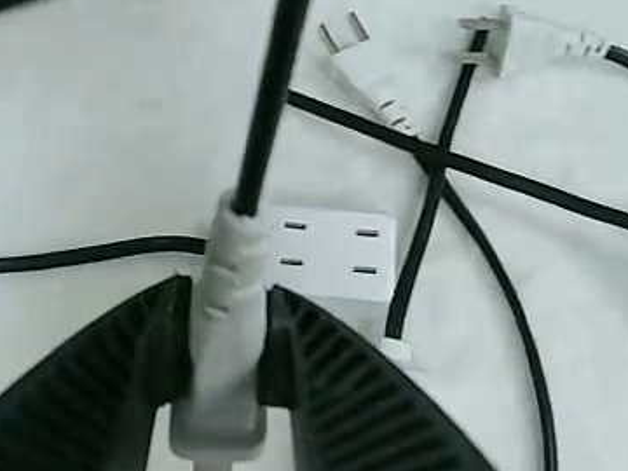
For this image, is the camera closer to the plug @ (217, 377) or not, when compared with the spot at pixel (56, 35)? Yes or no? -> yes
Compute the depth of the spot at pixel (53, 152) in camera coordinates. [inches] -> About 10.5 inches from the camera.
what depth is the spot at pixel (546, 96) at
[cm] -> The depth is 28.5 centimetres.
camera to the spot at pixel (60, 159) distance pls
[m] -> I'd estimate 0.267 metres.
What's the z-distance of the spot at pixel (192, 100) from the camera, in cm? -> Its depth is about 27.9 centimetres.
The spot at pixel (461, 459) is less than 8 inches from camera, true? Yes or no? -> yes
